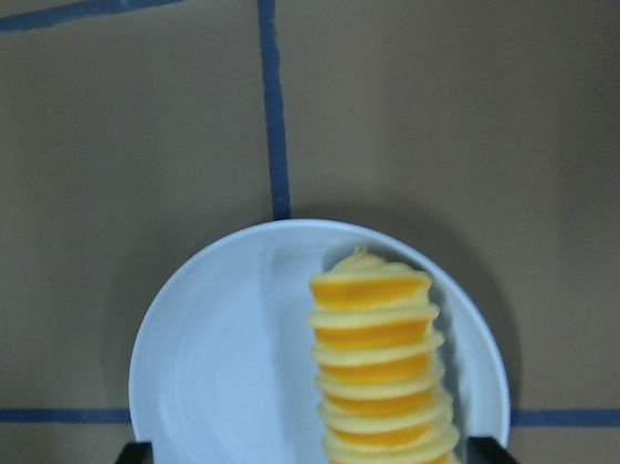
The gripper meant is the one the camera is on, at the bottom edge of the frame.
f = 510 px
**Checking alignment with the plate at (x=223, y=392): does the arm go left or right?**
Left.

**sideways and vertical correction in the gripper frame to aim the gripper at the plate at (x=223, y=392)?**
Left by 0.040 metres / down by 0.031 metres.

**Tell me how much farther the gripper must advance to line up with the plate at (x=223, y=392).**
About 0.143 metres.

